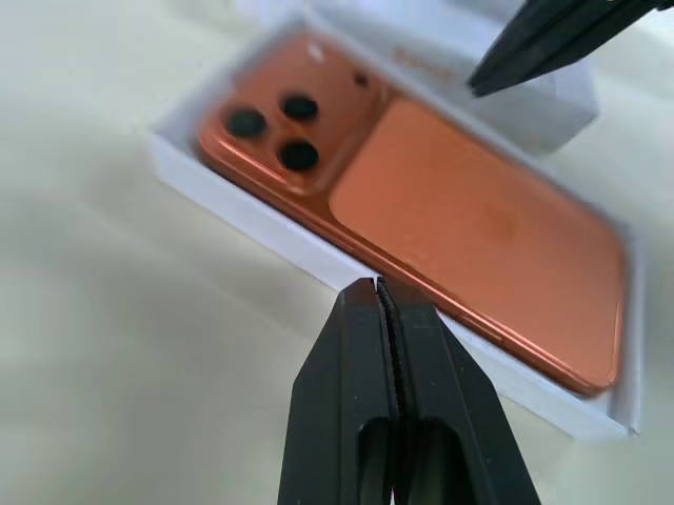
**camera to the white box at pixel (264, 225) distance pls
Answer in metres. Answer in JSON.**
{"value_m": 0.136}

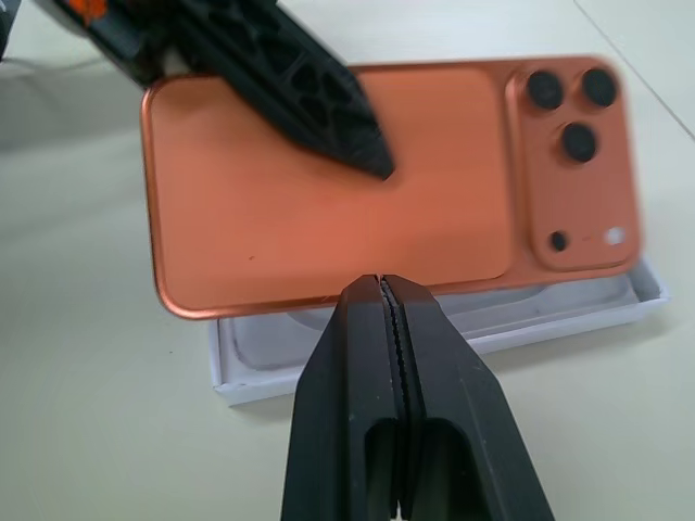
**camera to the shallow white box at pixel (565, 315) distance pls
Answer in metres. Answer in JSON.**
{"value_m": 0.183}

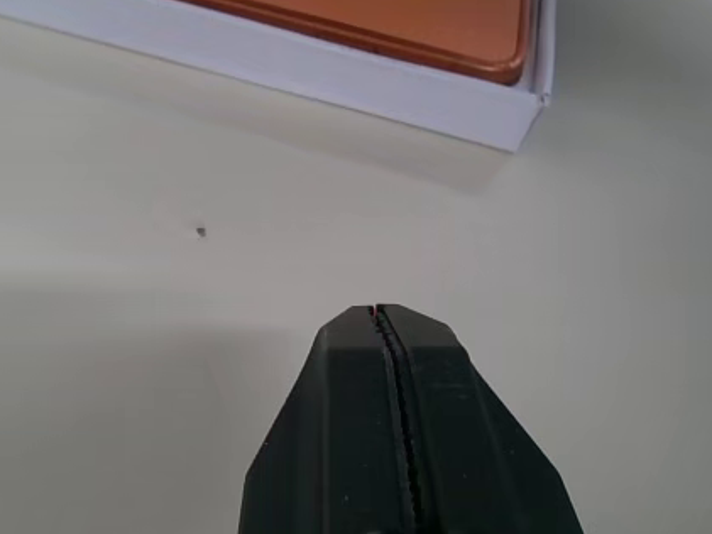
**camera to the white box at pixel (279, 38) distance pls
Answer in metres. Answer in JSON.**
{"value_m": 0.181}

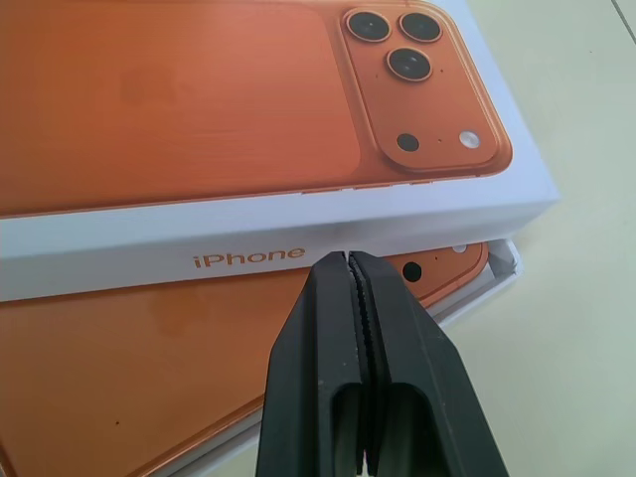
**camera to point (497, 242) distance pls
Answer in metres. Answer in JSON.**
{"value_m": 0.148}

